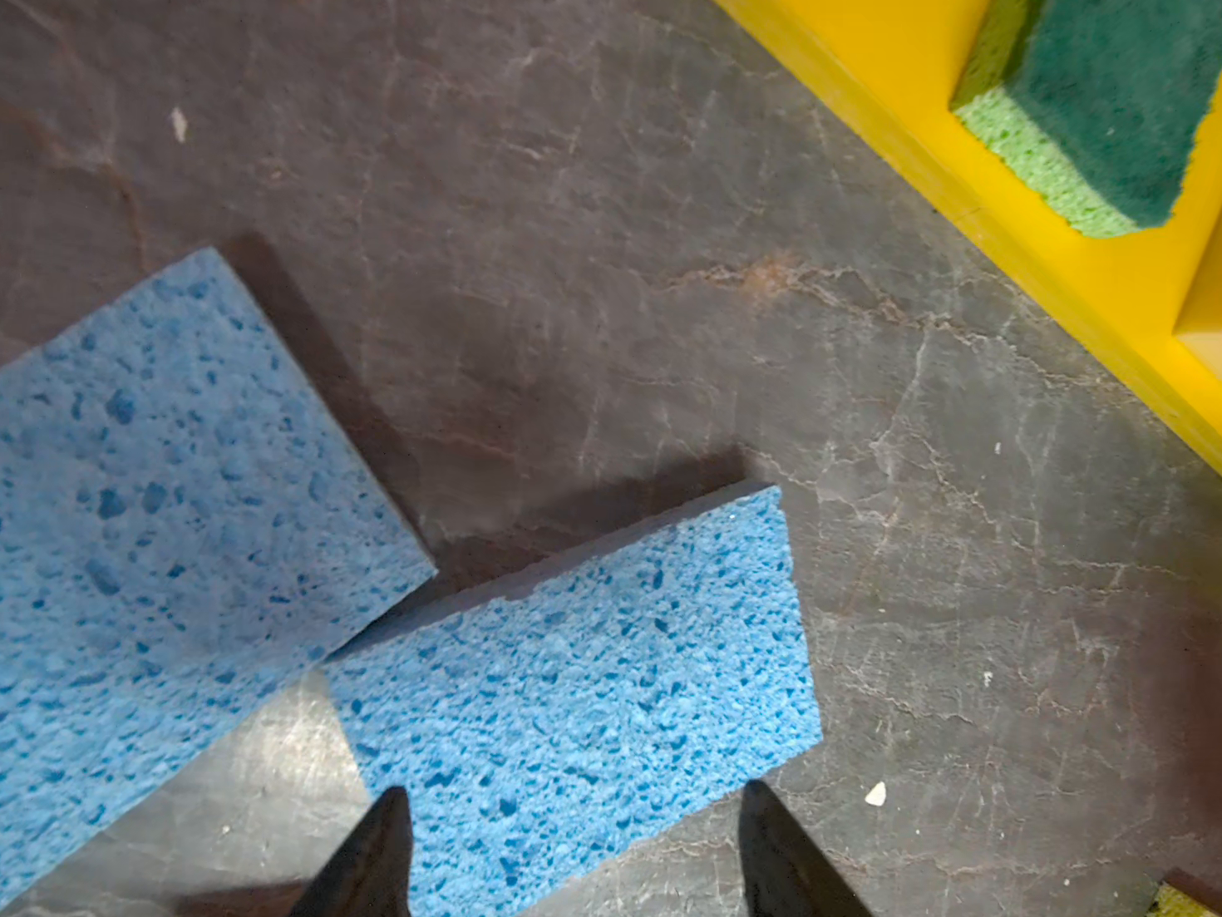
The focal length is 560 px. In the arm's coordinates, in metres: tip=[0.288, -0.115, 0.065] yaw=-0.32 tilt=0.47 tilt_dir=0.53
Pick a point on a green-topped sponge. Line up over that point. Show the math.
Green-topped sponge: at (1088, 85)
Where the gripper would land: (513, 701)
Error right in the picture: about 0.151 m
Error up in the picture: about 0.144 m
Picture right, in the arm's axes = (cos(yaw), sin(yaw)) = (cos(-0.32), sin(-0.32)) = (0.949, -0.315)
Picture up, in the arm's axes = (-sin(yaw), cos(yaw)) = (0.315, 0.949)
Move = error right * picture right + error up * picture up = 0.151 * (0.949, -0.315) + 0.144 * (0.315, 0.949) = (0.189, 0.089) m
New position = tip + move = (0.288, -0.115) + (0.189, 0.089) = (0.477, -0.026) m
Length of the move = sqrt(0.189^2 + 0.089^2) = 0.209 m
Lined up before moving (within 0.02 m)? 0.209 >= 0.02, so no
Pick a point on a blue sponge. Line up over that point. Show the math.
Blue sponge: at (96, 555)
Where the gripper would land: (513, 701)
Error right in the picture: about -0.079 m
Error up in the picture: about 0.039 m
Picture right, in the arm's axes = (cos(yaw), sin(yaw)) = (cos(-0.32), sin(-0.32)) = (0.949, -0.315)
Picture up, in the arm's axes = (-sin(yaw), cos(yaw)) = (0.315, 0.949)
Move = error right * picture right + error up * picture up = -0.079 * (0.949, -0.315) + 0.039 * (0.315, 0.949) = (-0.063, 0.062) m
New position = tip + move = (0.288, -0.115) + (-0.063, 0.062) = (0.225, -0.053) m
Length of the move = sqrt((-0.063)^2 + 0.062^2) = 0.088 m
Lined up before moving (within 0.02 m)? 0.088 >= 0.02, so no
